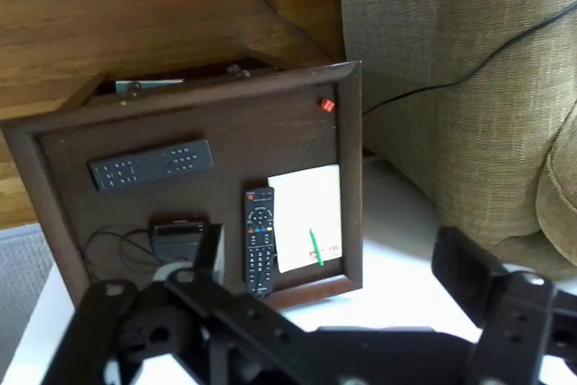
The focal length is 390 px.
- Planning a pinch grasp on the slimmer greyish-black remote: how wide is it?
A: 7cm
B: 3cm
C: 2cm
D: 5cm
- D: 5cm
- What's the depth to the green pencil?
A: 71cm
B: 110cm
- A: 71cm
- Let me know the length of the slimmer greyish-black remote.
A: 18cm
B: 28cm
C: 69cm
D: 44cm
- A: 18cm
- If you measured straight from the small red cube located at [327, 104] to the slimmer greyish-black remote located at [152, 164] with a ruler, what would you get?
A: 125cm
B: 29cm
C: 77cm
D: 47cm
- B: 29cm
